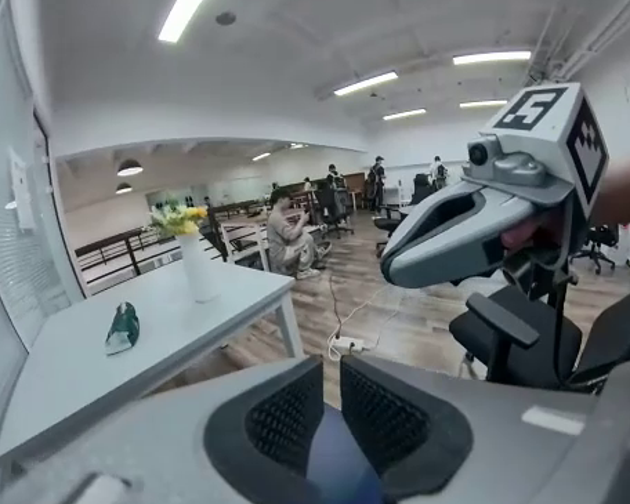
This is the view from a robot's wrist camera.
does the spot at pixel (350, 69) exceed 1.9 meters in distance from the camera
yes
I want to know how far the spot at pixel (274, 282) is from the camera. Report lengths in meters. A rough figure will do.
0.74 meters
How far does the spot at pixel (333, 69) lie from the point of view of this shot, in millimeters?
3554 millimeters
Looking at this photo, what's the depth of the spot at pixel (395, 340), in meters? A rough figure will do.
1.33 meters
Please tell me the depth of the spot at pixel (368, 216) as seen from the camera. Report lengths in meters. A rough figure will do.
5.63 meters
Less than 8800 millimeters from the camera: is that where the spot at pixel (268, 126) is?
yes
